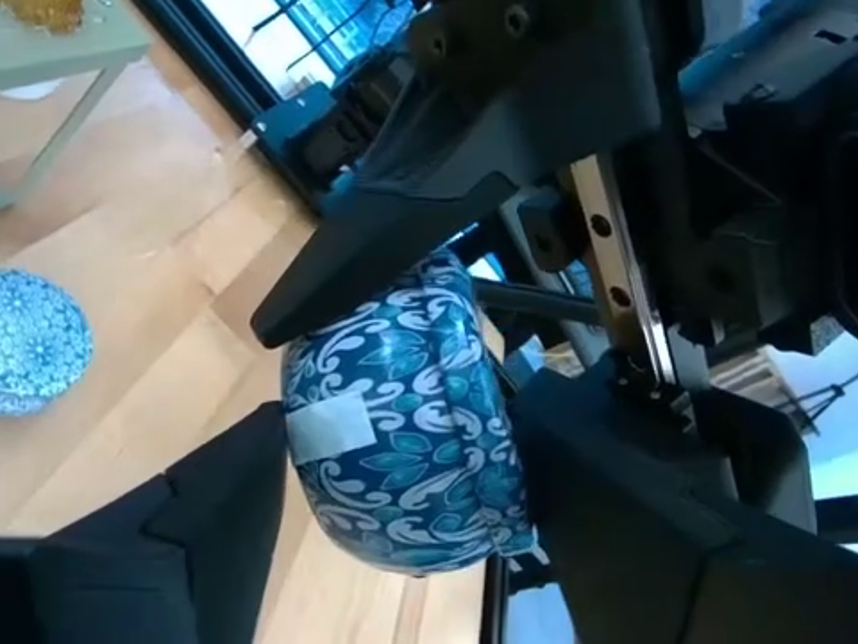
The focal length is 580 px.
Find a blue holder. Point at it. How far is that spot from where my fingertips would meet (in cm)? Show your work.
Where the fingertips would meet: at (404, 428), depth ≈ 11.0 cm
Blue holder: at (397, 439), depth ≈ 9.6 cm
Ahead = object depth - fingertip depth = 9.6 - 11.0 = -1.4 cm
Right of the fingertips ≈ -0.2 cm
Down from the fingertips ≈ -0.1 cm
Total distance = √(ahead² + right² + down²) = √((-1.4)² + (-0.2)² + (-0.1)²) = 1.4 cm
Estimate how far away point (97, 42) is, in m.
0.22
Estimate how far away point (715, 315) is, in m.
0.13
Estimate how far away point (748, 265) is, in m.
0.12
